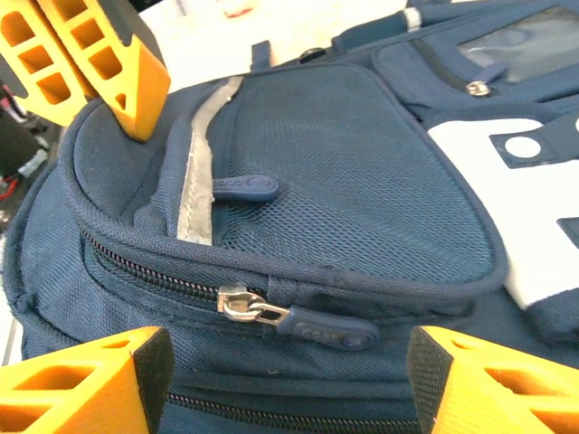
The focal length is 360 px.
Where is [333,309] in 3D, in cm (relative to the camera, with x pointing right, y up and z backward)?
(1.4, -2.9, -10.8)

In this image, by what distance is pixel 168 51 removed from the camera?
0.515 metres

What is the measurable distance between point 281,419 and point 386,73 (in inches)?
8.82

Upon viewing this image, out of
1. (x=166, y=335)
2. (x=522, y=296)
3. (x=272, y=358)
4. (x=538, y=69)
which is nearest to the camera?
(x=166, y=335)

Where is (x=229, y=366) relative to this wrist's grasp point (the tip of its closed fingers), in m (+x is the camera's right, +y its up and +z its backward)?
(-0.019, -0.013, -0.017)

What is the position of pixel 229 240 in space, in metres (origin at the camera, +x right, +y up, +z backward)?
(-0.020, -0.009, -0.123)

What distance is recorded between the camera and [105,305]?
114mm

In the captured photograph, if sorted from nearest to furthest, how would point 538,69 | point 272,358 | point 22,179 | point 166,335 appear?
1. point 166,335
2. point 272,358
3. point 538,69
4. point 22,179

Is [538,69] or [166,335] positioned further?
[538,69]

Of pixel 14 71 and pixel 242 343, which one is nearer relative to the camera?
pixel 242 343

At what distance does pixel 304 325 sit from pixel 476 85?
0.200 meters

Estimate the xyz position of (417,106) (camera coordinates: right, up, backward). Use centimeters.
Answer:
(8.4, 7.0, -22.9)

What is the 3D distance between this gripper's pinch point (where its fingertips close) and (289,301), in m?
0.014

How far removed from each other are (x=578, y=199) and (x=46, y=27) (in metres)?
0.233

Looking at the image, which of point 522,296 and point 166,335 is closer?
point 166,335

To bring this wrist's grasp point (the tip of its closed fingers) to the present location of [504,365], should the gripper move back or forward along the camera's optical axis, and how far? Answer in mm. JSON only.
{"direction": "back", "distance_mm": 24}

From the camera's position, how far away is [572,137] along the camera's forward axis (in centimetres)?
17.4

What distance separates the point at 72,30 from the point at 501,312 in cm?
19.6

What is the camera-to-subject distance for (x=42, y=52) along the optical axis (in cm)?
13.7

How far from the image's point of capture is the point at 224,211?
0.133 metres

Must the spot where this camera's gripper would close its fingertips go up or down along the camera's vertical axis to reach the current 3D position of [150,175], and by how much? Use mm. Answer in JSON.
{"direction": "up", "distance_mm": 49}

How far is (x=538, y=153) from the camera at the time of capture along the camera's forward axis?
0.173m

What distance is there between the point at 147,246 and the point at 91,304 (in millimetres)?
38

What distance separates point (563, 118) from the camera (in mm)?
178

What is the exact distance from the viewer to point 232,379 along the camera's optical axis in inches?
4.35

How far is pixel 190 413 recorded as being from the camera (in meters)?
0.117
